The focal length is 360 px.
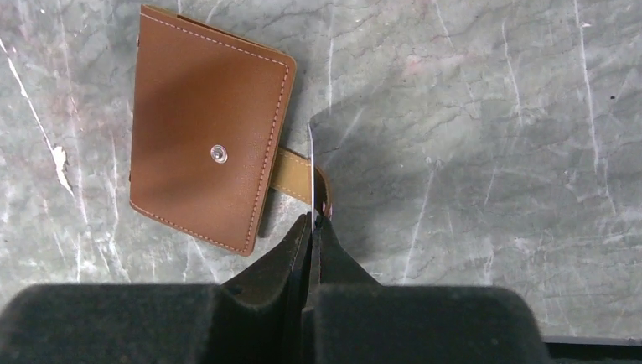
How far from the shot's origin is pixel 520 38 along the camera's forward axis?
0.127m

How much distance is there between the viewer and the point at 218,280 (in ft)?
0.731

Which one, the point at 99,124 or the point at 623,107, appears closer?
the point at 623,107

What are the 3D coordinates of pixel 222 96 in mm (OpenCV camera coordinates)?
(-43, -38, 161)

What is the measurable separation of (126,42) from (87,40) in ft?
0.088

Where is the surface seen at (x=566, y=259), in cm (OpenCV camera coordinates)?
(10.2, 3.2, 14.9)

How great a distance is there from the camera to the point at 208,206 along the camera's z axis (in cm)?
18.5

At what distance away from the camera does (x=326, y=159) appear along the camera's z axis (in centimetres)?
17.0

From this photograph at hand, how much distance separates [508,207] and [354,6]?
103mm

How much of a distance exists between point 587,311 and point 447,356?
167 millimetres

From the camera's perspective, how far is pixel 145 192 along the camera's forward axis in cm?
19.5

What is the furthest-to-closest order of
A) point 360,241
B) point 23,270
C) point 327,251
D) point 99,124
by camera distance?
point 23,270 → point 99,124 → point 360,241 → point 327,251

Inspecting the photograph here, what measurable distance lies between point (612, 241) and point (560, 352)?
2.36 inches

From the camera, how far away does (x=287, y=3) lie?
151mm

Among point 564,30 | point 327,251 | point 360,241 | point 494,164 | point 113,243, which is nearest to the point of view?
point 327,251

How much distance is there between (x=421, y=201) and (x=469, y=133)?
36mm

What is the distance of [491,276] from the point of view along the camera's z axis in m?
0.162

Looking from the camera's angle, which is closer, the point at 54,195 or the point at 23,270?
the point at 54,195

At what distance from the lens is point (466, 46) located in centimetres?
13.4

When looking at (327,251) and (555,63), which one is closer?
(327,251)

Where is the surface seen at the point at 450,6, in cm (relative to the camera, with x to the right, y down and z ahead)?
(4.8, -6.5, 13.1)

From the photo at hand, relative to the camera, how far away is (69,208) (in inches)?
9.76

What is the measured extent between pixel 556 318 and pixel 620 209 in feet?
0.184
